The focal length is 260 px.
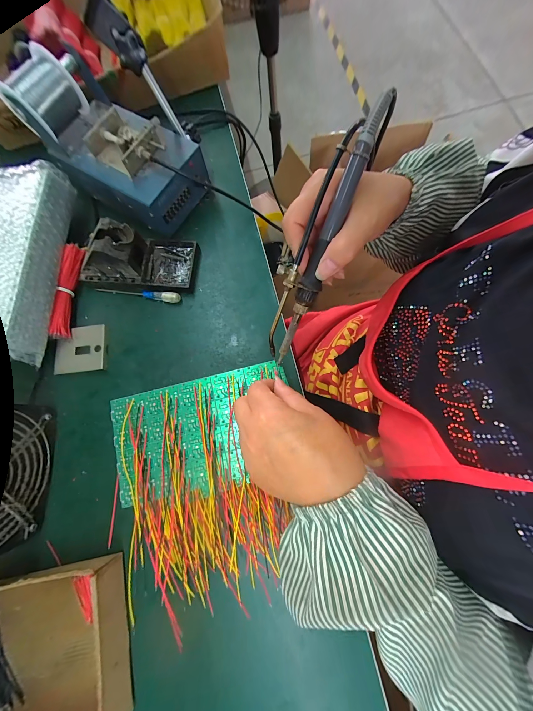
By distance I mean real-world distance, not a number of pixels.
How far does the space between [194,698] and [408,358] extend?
15.68 inches

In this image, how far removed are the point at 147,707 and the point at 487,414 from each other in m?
0.42

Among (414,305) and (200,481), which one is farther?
(200,481)

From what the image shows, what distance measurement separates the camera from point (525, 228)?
0.539 ft

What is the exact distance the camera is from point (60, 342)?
34.4cm

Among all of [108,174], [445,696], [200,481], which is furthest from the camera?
[108,174]

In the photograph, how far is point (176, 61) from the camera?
0.48 meters

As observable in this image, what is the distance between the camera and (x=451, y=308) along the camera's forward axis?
187 mm

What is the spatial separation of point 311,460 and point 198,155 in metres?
0.41

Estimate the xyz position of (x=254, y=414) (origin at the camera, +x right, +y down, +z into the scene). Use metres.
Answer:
(-0.009, 0.044, 0.189)

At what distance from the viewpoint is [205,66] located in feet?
1.73

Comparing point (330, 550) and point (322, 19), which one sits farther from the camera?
point (322, 19)

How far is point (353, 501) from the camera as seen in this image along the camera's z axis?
16.0 centimetres

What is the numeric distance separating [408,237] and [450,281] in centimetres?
9.1

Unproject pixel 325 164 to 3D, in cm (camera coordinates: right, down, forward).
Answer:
(21.4, -68.9, 91.9)

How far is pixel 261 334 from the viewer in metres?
0.35

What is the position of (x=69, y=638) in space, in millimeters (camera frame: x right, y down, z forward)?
(-212, 305, 275)

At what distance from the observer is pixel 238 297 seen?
36.2 cm

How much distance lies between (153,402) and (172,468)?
0.220 feet

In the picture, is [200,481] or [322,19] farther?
[322,19]

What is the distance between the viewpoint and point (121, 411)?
0.26 m

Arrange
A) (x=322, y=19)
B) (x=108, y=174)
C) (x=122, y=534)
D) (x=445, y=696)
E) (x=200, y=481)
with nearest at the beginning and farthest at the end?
(x=445, y=696)
(x=200, y=481)
(x=122, y=534)
(x=108, y=174)
(x=322, y=19)

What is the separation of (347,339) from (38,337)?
0.40 meters
